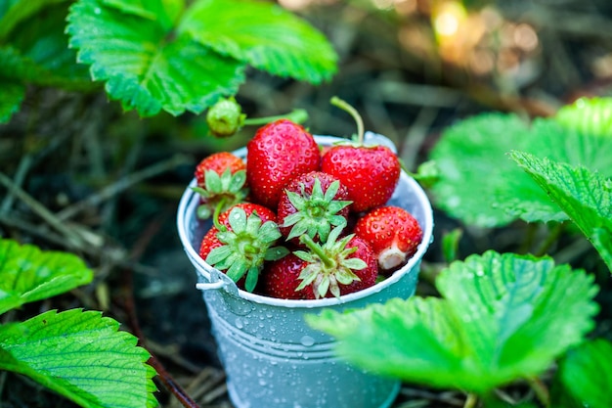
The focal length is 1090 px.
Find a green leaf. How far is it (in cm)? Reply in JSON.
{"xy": [472, 324], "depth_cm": 36.3}
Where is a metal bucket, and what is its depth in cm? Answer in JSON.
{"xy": [283, 330], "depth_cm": 42.1}
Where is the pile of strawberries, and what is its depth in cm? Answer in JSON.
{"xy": [303, 215], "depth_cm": 41.4}
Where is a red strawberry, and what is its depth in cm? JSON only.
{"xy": [363, 169], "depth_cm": 43.3}
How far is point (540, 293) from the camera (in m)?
0.373
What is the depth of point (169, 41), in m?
0.524
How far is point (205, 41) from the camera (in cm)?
50.1
